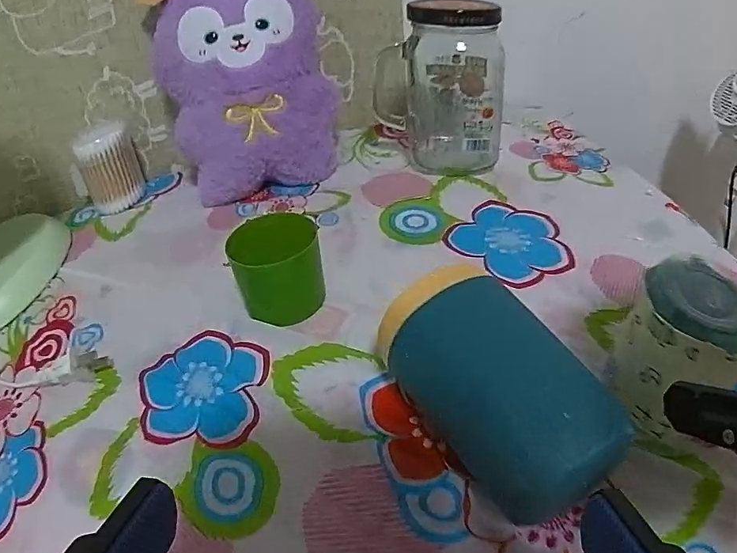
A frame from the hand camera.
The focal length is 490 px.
1. Could you estimate how far the purple plush rabbit seen at (245, 102) is from the camera, in mm? Leave out the unit.
320
2. I'd like to know the width of the small green plastic cup seen at (277, 268). Use mm. Leave out the unit.
49
3. I need to know which of the yellow cap seen at (418, 294) and the small green plastic cup seen at (277, 268) is farther from the camera.
small green plastic cup
